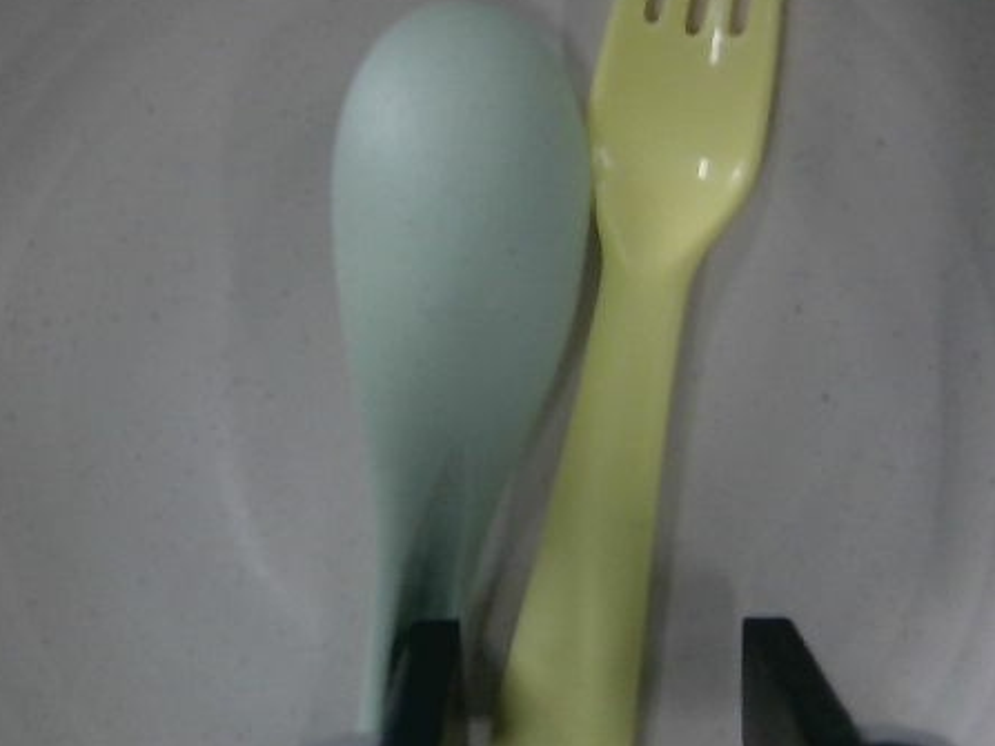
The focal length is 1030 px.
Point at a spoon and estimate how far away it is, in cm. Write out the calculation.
Location: (461, 143)
Edges: (460, 3), (460, 613)
Size in the image = 613 - 3 = 610 px
Physical size: about 9.1 cm
Distance from the camera = focal length * physical size / size in the image = 1030 * 9.1 / 610 = 15.4 cm
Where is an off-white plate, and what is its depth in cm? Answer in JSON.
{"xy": [90, 493], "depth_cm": 15.8}
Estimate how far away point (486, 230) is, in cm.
14.5
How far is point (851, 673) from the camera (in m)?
0.158
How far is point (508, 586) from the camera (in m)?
0.159
